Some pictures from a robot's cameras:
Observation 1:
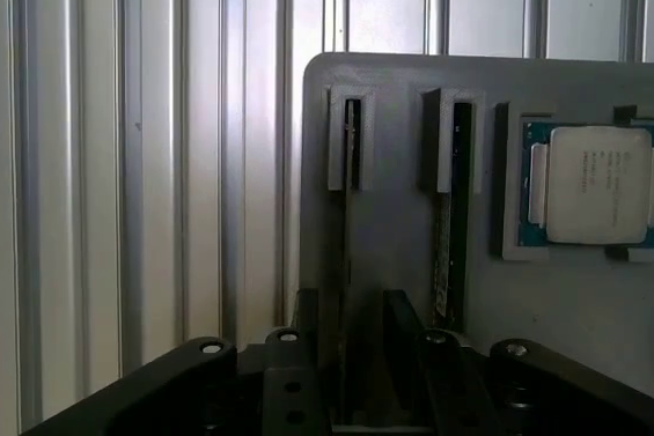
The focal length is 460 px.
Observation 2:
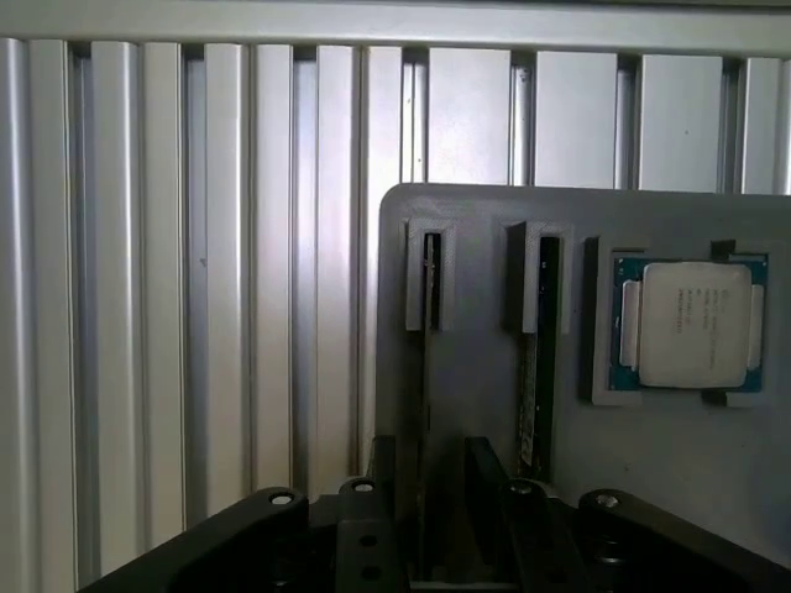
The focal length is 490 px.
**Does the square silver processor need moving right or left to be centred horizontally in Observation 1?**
left

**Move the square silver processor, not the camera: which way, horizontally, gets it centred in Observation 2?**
left

